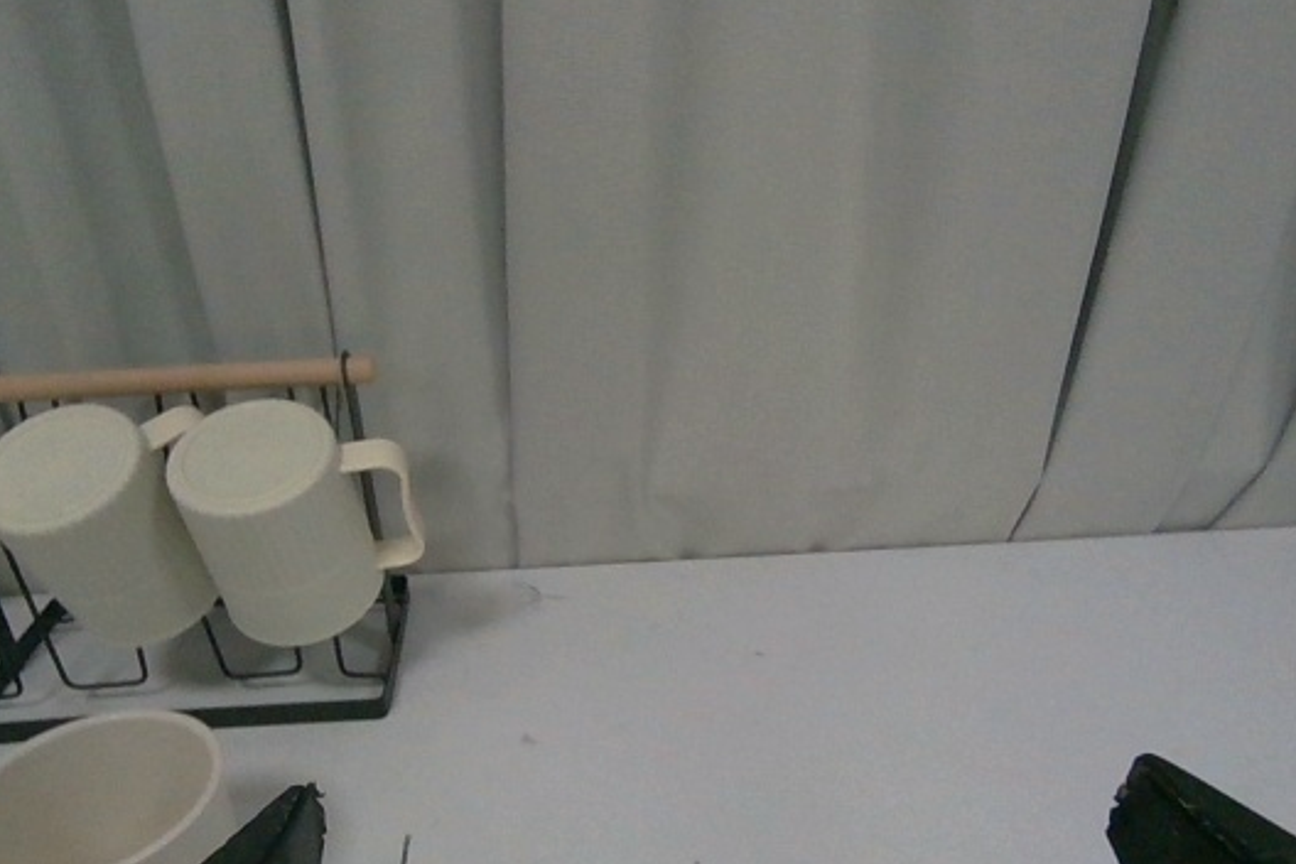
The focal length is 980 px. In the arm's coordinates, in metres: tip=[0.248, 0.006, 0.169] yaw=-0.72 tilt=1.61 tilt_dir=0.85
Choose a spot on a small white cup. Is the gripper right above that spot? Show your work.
Small white cup: pixel (104, 806)
Spot straight below the gripper: below the image
Offset right in the image ≈ -0.217 m
Offset up in the image ≈ 0.227 m
Image right, in the arm's axes = (cos(yaw), sin(yaw)) = (cos(-0.72), sin(-0.72)) = (0.752, -0.659)
Image up, in the arm's axes = (-sin(yaw), cos(yaw)) = (0.659, 0.752)
Move = offset right * image right + offset up * image up = -0.217 * (0.752, -0.659) + 0.227 * (0.659, 0.752) = (-0.014, 0.314) m
New position = tip + move = (0.248, 0.006) + (-0.014, 0.314) = (0.234, 0.320) m
Distance to move = sqrt((-0.014)^2 + 0.314^2) = 0.314 m
Lined up (within 0.02 m)? 0.314 >= 0.02, so no
